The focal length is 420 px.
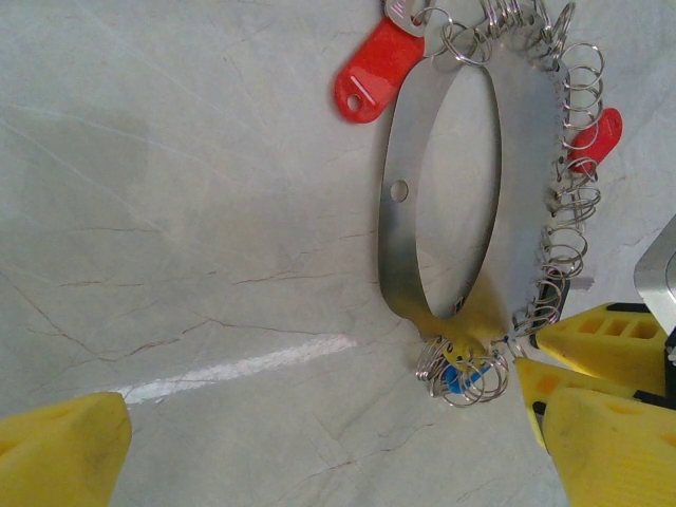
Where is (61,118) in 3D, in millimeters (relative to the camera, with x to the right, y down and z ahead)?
(-76, -38, 115)

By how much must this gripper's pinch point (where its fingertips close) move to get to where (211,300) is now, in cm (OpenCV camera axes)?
(-4.3, -1.9, 5.4)

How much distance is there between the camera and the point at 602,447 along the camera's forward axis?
2.94 inches

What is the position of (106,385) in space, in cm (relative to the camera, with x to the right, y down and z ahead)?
(-7.5, 4.3, 13.6)

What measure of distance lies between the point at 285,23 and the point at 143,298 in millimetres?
104

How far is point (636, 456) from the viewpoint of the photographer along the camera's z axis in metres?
0.07

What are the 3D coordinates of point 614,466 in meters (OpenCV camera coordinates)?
(0.050, 0.037, 0.072)

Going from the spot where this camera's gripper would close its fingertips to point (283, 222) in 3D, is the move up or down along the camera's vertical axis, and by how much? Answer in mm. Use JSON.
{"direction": "up", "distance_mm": 47}

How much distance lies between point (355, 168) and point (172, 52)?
0.245 ft

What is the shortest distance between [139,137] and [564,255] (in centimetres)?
23.2

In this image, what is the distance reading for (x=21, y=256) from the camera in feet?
0.39

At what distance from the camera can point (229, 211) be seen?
144 mm

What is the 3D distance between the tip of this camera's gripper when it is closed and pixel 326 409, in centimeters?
9.5

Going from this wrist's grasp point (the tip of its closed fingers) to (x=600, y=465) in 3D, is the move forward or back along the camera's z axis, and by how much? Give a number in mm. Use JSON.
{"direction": "back", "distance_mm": 17}

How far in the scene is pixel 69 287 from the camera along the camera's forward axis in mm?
125

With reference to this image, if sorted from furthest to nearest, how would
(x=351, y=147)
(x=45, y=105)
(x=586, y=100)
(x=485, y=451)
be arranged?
(x=485, y=451) → (x=586, y=100) → (x=351, y=147) → (x=45, y=105)

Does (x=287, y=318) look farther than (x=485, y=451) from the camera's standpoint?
No

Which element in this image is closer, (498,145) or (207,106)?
(207,106)

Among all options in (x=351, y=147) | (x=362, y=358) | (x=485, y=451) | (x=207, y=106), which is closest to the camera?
(x=207, y=106)

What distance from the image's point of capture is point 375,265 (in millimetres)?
179

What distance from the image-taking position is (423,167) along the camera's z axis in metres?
0.18

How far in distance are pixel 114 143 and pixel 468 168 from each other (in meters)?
0.15

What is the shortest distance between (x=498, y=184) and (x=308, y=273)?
0.356ft

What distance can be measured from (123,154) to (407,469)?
7.84 inches

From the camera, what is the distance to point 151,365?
0.14 metres

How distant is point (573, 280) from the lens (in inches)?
9.99
